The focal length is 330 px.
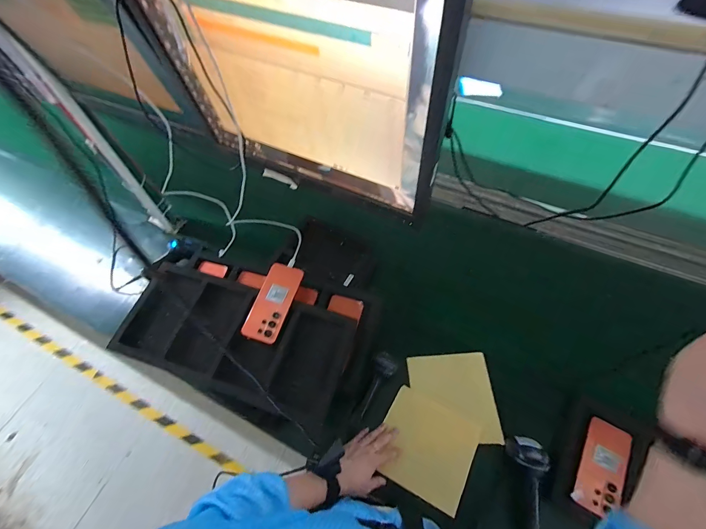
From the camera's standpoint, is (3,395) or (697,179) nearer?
(697,179)

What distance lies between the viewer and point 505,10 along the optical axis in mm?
275

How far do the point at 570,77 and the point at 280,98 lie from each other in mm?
291

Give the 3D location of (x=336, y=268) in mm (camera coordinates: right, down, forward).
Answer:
(-42, 10, 828)

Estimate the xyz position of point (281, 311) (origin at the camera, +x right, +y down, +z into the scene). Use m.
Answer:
(-0.153, 0.099, 0.698)

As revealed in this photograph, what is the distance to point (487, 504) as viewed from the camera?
640mm

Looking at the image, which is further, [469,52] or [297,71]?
[297,71]

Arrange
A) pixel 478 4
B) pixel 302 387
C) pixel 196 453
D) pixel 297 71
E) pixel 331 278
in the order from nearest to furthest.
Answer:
pixel 478 4, pixel 297 71, pixel 302 387, pixel 331 278, pixel 196 453

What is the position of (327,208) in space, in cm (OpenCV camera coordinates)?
(-7.0, -14.8, 87.6)

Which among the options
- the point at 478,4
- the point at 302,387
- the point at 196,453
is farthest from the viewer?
the point at 196,453

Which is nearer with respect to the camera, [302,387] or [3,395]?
[302,387]

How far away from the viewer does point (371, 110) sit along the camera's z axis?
33.2 centimetres

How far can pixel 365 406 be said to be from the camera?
27.84 inches

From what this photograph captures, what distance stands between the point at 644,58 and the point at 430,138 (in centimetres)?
16.7

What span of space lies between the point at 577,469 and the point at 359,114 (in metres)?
0.761

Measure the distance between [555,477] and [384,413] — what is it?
349mm

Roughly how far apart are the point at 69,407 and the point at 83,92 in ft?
4.864

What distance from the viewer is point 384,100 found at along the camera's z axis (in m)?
0.316

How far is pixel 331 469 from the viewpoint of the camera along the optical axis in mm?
550

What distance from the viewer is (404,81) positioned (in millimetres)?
286

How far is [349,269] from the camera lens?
81.7 centimetres

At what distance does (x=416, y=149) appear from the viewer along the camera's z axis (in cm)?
34.7

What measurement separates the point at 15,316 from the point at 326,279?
197.4 centimetres
